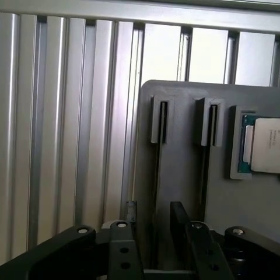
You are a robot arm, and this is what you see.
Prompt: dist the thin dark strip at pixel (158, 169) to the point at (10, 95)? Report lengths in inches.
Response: 5.5

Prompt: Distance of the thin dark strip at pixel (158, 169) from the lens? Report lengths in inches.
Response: 7.4

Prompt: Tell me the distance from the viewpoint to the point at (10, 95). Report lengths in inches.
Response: 7.5

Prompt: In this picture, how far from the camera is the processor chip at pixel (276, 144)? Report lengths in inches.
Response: 7.0

